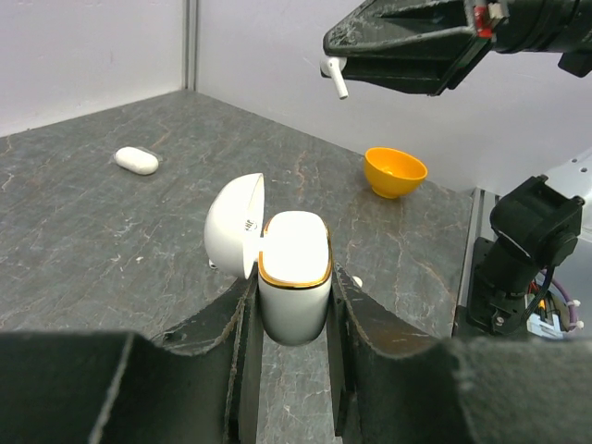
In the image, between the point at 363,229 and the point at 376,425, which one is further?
the point at 363,229

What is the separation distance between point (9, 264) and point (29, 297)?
0.183 feet

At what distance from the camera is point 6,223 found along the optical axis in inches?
16.35

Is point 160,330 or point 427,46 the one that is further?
point 160,330

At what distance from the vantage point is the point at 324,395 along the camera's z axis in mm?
326

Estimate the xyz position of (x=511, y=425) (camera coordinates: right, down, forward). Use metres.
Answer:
(0.017, 0.016, 0.029)

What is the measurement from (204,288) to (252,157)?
32.6 centimetres

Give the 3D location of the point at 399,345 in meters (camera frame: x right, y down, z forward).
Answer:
(0.019, 0.024, 0.070)

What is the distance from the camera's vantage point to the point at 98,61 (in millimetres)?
685

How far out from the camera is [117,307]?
0.357 m

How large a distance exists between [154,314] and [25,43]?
51.4cm

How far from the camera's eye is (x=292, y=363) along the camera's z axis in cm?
34.6

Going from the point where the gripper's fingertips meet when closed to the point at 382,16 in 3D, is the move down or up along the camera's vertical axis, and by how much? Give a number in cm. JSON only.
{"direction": "up", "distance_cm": 14.1}

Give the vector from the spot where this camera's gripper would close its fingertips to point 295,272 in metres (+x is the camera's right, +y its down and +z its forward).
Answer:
(0.000, -0.004, -0.044)

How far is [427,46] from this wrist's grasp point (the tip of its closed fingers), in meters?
0.151

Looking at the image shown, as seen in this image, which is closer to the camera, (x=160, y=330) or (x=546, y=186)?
(x=160, y=330)

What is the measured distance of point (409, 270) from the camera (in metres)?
0.493

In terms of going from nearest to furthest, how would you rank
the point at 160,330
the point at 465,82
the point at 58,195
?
the point at 160,330, the point at 58,195, the point at 465,82

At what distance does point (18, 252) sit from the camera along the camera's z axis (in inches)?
15.13

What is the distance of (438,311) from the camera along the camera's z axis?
1.447 ft

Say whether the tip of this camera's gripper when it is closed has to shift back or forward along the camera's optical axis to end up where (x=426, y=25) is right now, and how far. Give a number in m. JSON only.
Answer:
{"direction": "forward", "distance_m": 0.063}

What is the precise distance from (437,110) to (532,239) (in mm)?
387

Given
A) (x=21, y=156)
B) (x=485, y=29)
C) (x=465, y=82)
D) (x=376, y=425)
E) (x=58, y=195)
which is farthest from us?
(x=465, y=82)

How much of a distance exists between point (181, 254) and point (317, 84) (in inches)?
20.42

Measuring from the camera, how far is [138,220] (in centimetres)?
46.4

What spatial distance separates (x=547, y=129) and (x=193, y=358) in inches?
30.73

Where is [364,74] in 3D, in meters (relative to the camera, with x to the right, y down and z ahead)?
(0.040, -0.094, 0.227)
